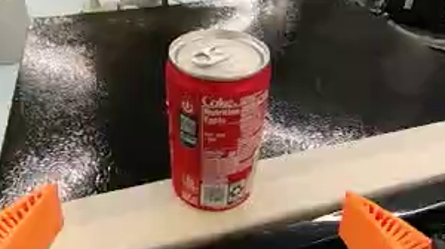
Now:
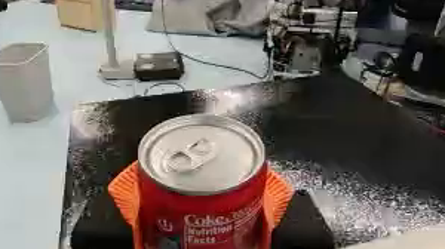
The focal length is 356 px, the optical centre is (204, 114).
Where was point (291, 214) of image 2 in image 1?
moved
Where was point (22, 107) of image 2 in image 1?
out of view
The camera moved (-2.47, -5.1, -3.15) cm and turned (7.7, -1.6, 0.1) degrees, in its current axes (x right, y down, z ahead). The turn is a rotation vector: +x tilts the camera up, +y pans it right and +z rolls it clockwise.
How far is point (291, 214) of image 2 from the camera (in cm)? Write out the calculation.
In image 1: it moved, so can't triangulate
Estimated depth ≈ 13.7 cm
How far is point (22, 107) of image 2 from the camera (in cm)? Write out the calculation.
In image 1: out of view, so can't triangulate
Estimated depth ≈ 204.1 cm
